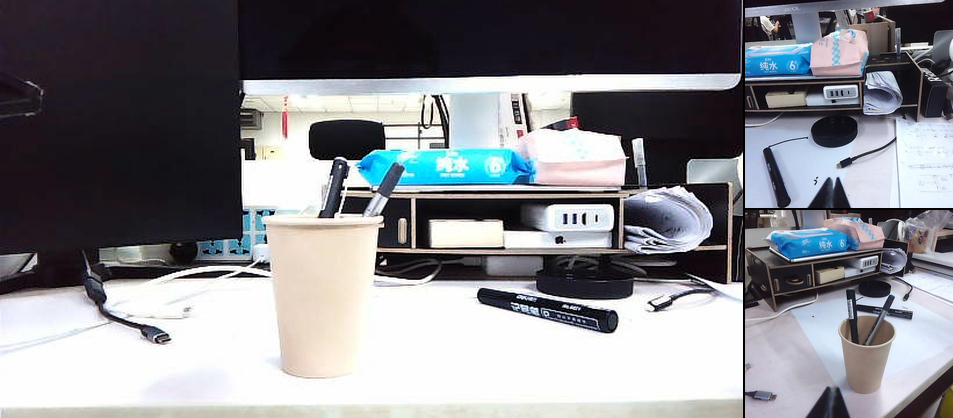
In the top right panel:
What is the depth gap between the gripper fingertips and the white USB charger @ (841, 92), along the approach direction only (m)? 0.318
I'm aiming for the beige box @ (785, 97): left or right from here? left
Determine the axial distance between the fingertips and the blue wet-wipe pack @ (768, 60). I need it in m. 0.342
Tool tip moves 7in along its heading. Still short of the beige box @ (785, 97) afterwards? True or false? true
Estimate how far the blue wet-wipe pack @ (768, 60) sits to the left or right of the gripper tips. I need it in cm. left by 17.9
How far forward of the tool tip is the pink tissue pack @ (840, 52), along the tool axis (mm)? 338
